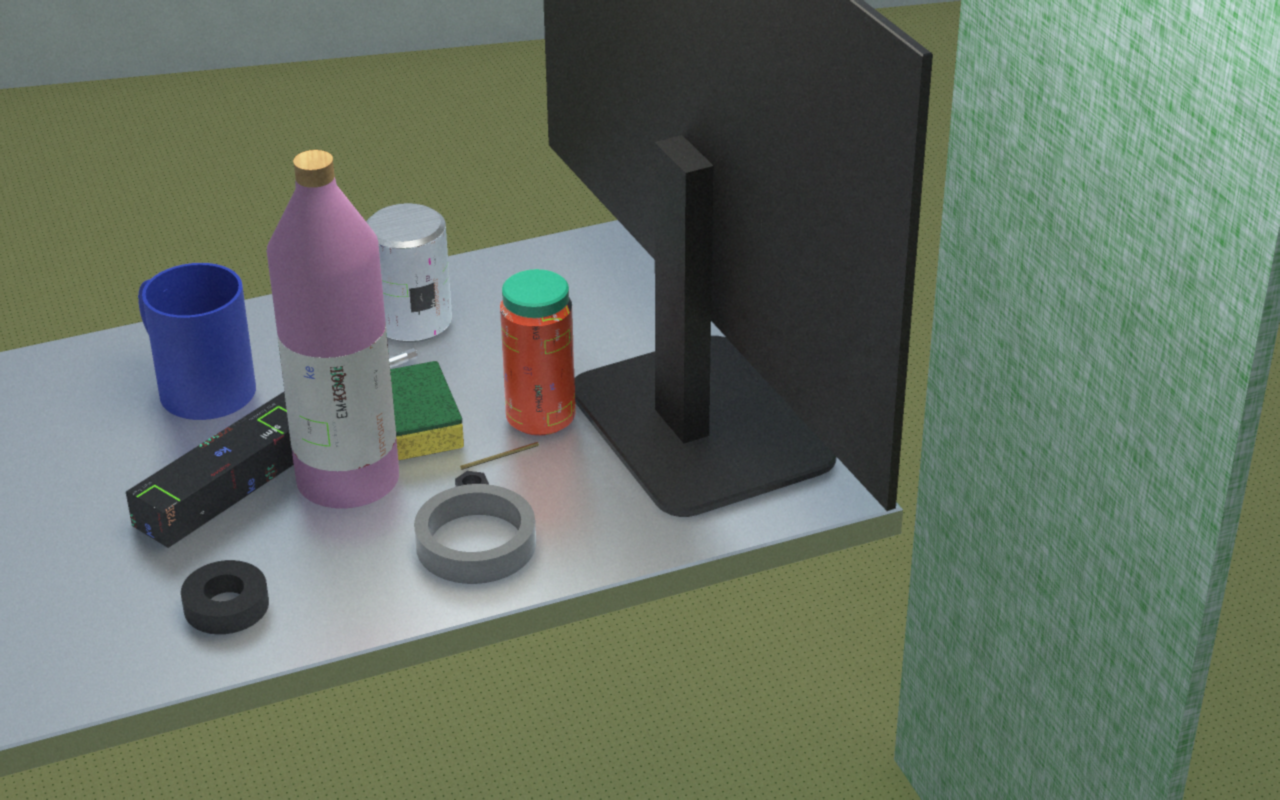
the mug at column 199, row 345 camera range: 1.89 m.
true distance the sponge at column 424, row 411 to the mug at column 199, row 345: 0.20 m.
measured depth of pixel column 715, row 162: 1.73 m.
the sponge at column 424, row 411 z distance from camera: 1.89 m.
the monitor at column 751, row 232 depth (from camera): 1.71 m.
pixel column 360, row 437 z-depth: 1.79 m.
